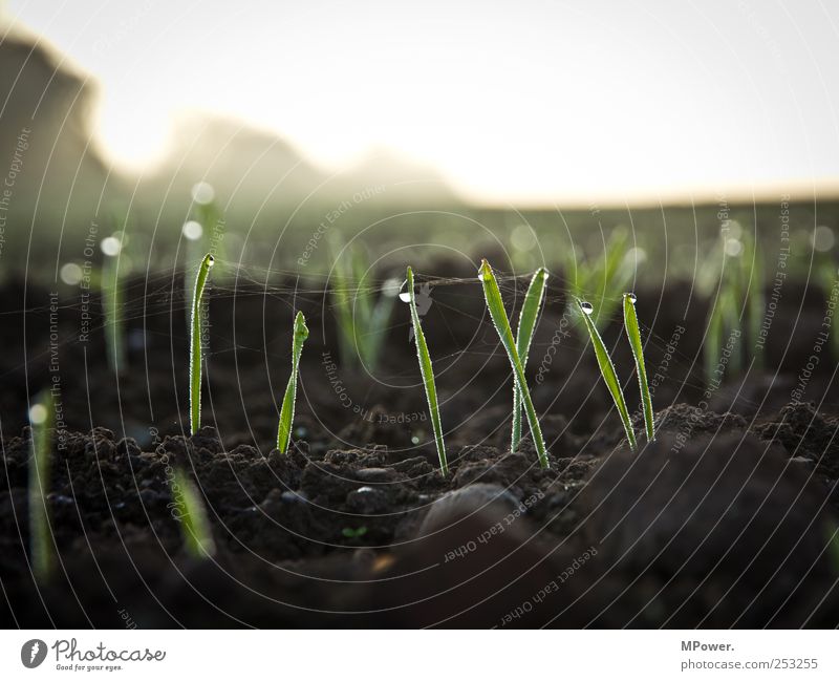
[request] What is the distance between the camera and the spot at 303,584?
[a] 15.4 inches
[b] 3.4 inches
[c] 7.2 inches
[reply] c
[request] Please verify whether the lens is less than 20 inches from the tiny seedling sprouting located at 512,354.
[a] No
[b] Yes
[reply] b
[request] Checking: how far is the spot at 233,358 from my camera right now?
[a] 17.3 inches
[b] 24.9 inches
[c] 12.0 inches
[reply] c
[request] camera to the spot at 209,219 longer than camera to the green sprout located at 426,376?
[a] No
[b] Yes
[reply] b
[request] What's the distance to the spot at 213,565 from the camera position?
[a] 3.9 inches
[b] 7.2 inches
[c] 13.4 inches
[reply] b
